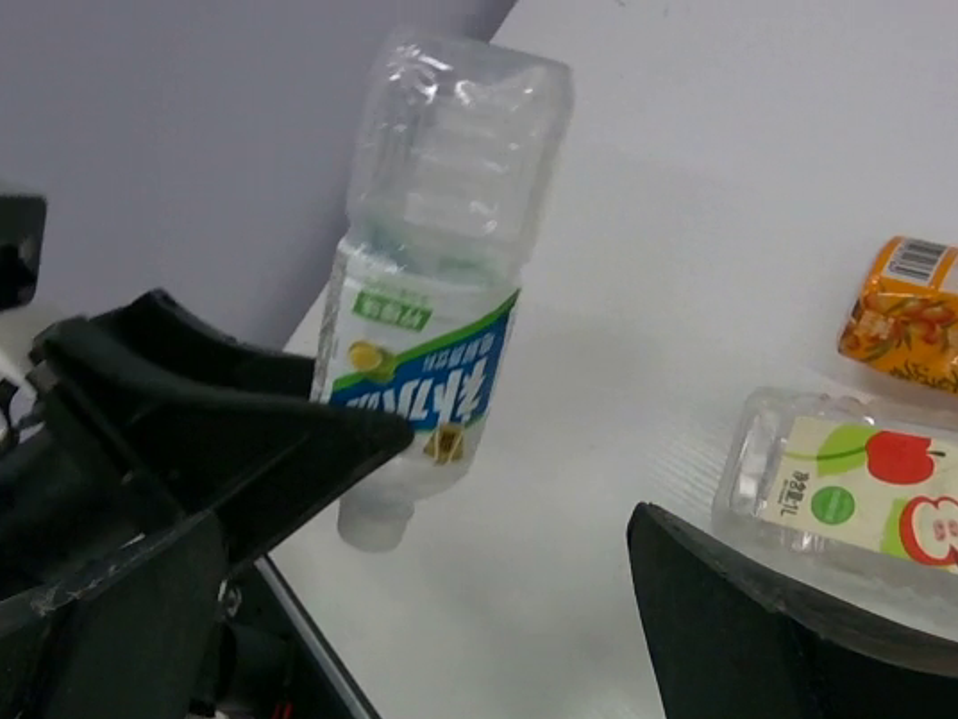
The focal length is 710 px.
Operator: Where in the image can you see the apple label?
Robot: x=876, y=492
